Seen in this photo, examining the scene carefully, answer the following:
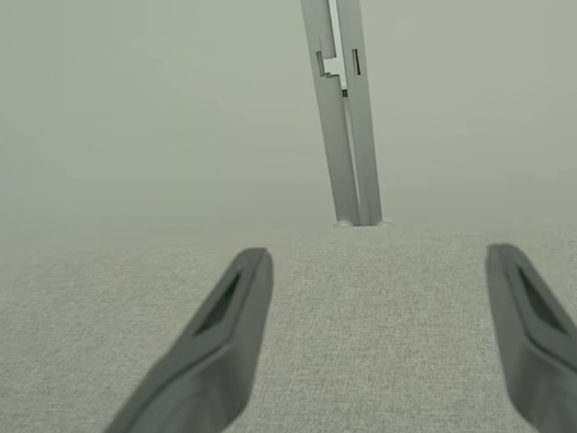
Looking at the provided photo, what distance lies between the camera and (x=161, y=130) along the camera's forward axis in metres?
0.902

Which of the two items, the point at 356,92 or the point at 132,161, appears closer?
the point at 356,92

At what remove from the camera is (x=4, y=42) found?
3.013ft

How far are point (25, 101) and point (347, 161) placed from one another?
21.54 inches

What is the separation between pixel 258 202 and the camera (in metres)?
0.907

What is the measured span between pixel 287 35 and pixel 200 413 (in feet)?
2.487

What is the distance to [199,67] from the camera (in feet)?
2.754

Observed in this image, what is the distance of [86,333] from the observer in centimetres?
42.0

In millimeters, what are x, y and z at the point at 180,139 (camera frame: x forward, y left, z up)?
(899, 168, 124)

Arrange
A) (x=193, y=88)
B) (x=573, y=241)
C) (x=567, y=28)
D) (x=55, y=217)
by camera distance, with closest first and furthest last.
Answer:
(x=573, y=241) → (x=567, y=28) → (x=193, y=88) → (x=55, y=217)

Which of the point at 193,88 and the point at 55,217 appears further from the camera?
the point at 55,217

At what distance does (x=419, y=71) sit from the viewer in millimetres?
734

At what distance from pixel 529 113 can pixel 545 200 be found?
0.134 m

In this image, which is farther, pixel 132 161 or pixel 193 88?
pixel 132 161

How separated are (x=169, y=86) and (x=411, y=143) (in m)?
0.382

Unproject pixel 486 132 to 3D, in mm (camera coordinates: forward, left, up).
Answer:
(740, -280, 119)

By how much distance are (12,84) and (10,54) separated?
4.9cm

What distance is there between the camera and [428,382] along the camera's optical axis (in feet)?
0.984

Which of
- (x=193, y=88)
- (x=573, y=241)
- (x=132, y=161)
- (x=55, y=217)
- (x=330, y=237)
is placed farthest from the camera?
(x=55, y=217)

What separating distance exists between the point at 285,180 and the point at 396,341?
0.559 m

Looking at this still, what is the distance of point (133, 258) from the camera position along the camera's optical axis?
0.545 m

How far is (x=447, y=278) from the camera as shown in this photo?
0.397m

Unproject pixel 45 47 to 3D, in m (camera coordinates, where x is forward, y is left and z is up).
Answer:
(0.901, 0.377, 0.265)
